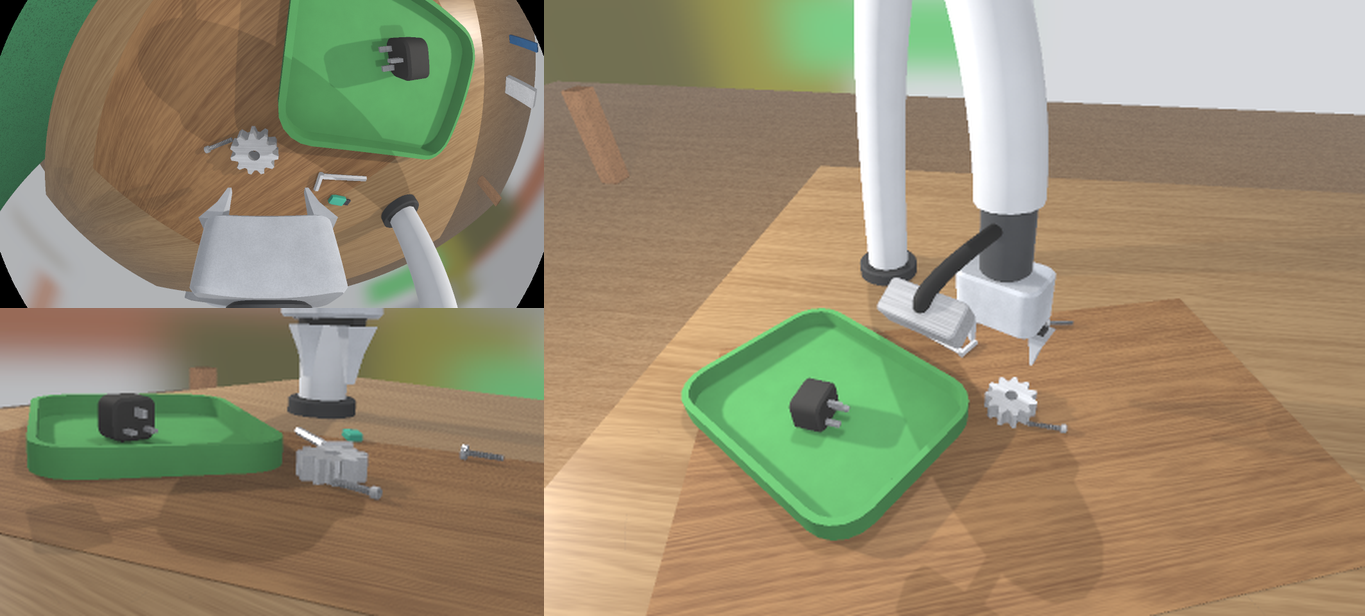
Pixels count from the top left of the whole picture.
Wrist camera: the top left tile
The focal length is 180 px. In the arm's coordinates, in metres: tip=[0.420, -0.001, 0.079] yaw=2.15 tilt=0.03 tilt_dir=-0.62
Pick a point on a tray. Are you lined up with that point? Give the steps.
Tray: pixel (355, 85)
Going straight down, the gripper lands at: (269, 156)
Offset right in the image ≈ 0.096 m
Offset up in the image ≈ 0.089 m
Image right, in the arm's axes = (cos(yaw), sin(yaw)) = (cos(2.15), sin(2.15)) = (-0.547, 0.837)
Image up, in the arm's axes = (-sin(yaw), cos(yaw)) = (-0.837, -0.547)
Move = offset right · image right + offset up · image up = 0.096 · (-0.547, 0.837) + 0.089 · (-0.837, -0.547) = (-0.127, 0.032) m
New position = tip + move = (0.420, -0.001) + (-0.127, 0.032) = (0.293, 0.031) m
Length of the move = √((-0.127)² + 0.032²) = 0.131 m
Lined up (within 0.02 m)? 0.131 ≥ 0.02, so no
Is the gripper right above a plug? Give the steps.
Plug: pixel (339, 200)
Going straight down, the gripper lands at: (269, 156)
Offset right in the image ≈ 0.114 m
Offset up in the image ≈ -0.092 m
Image right, in the arm's axes = (cos(yaw), sin(yaw)) = (cos(2.15), sin(2.15)) = (-0.547, 0.837)
Image up, in the arm's axes = (-sin(yaw), cos(yaw)) = (-0.837, -0.547)
Move = offset right · image right + offset up · image up = 0.114 · (-0.547, 0.837) + (-0.092) · (-0.837, -0.547) = (0.015, 0.146) m
New position = tip + move = (0.420, -0.001) + (0.015, 0.146) = (0.435, 0.145) m
Length of the move = √(0.015² + 0.146²) = 0.147 m
Lined up (within 0.02 m)? 0.147 ≥ 0.02, so no
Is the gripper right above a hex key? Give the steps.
Hex key: pixel (336, 176)
Going straight down, the gripper lands at: (269, 156)
Offset right in the image ≈ 0.099 m
Offset up in the image ≈ -0.043 m
Image right, in the arm's axes = (cos(yaw), sin(yaw)) = (cos(2.15), sin(2.15)) = (-0.547, 0.837)
Image up, in the arm's axes = (-sin(yaw), cos(yaw)) = (-0.837, -0.547)
Move = offset right · image right + offset up · image up = 0.099 · (-0.547, 0.837) + (-0.043) · (-0.837, -0.547) = (-0.018, 0.106) m
New position = tip + move = (0.420, -0.001) + (-0.018, 0.106) = (0.402, 0.105) m
Length of the move = √((-0.018)² + 0.106²) = 0.108 m
Lined up (within 0.02 m)? 0.108 ≥ 0.02, so no
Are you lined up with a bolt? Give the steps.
Bolt: pixel (217, 145)
Going straight down, the gripper lands at: (269, 156)
Offset right in the image ≈ -0.068 m
Offset up in the image ≈ 0.006 m
Image right, in the arm's axes = (cos(yaw), sin(yaw)) = (cos(2.15), sin(2.15)) = (-0.547, 0.837)
Image up, in the arm's axes = (-sin(yaw), cos(yaw)) = (-0.837, -0.547)
Move = offset right · image right + offset up · image up = -0.068 · (-0.547, 0.837) + 0.006 · (-0.837, -0.547) = (0.032, -0.060) m
New position = tip + move = (0.420, -0.001) + (0.032, -0.060) = (0.452, -0.061) m
Length of the move = √(0.032² + (-0.060)²) = 0.068 m
Lined up (within 0.02 m)? 0.068 ≥ 0.02, so no
